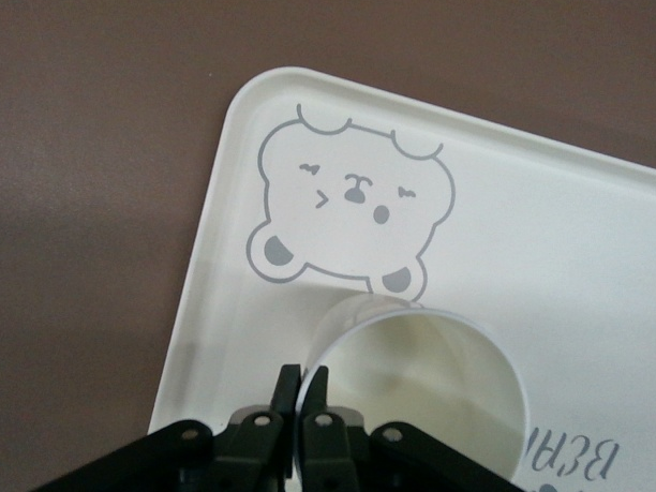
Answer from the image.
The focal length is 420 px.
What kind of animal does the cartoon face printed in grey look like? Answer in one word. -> Bear
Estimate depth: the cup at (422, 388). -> 20.1cm
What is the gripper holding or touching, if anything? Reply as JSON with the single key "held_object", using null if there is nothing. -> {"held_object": "white cup"}
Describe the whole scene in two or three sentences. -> A black gripper has its jaws at the rim of an open white cup, which is over a white tray with rounded corners. The tray has a grey cartoon animal face and some grey lettering printed on it, both upside down from this view. It rests on a plain brown surface.
